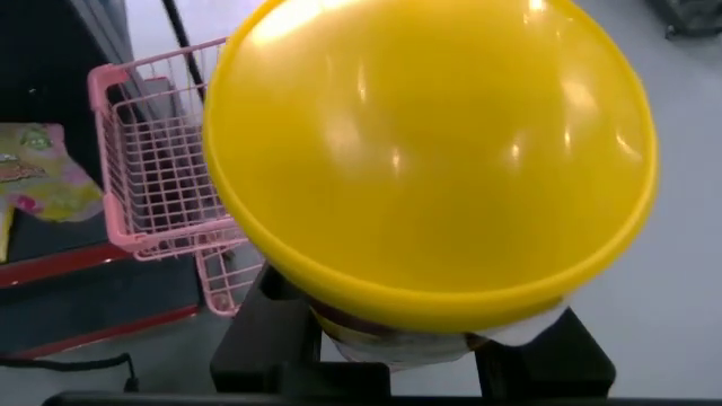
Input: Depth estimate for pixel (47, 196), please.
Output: 60.6 centimetres.
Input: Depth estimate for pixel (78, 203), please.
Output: 63.3 centimetres.
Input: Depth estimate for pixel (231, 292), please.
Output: 106.2 centimetres.
